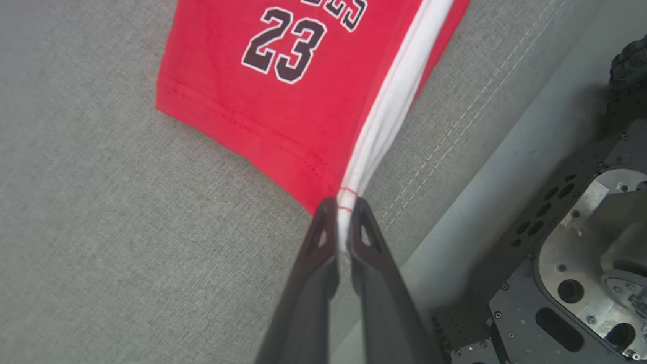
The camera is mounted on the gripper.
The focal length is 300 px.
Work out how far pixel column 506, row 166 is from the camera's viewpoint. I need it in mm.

Looks like 240 millimetres.

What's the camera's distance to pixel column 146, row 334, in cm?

About 17.1 centimetres from the camera.

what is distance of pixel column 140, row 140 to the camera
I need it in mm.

Somewhere near 181 millimetres.

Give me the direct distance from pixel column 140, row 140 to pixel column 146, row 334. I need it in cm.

Approximately 10.8 centimetres.

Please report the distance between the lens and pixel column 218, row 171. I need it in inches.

The camera is 6.9 inches from pixel column 218, row 171.

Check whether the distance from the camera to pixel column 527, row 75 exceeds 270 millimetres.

No

